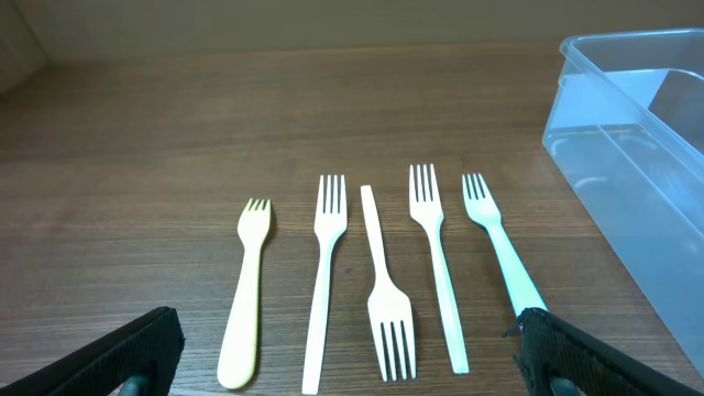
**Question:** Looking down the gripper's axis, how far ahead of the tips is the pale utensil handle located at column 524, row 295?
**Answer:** 11.5 centimetres

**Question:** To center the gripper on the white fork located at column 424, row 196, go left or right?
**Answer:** Right

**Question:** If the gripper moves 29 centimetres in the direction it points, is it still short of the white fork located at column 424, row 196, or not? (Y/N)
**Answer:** N

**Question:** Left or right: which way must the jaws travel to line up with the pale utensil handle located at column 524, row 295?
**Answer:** Right

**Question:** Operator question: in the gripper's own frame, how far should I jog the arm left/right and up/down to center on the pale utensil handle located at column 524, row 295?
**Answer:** Right: 11.5 centimetres / down: 9.0 centimetres

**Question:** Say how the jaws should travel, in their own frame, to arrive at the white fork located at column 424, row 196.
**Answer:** Right: 6.3 centimetres / down: 6.5 centimetres / forward: 21.4 centimetres

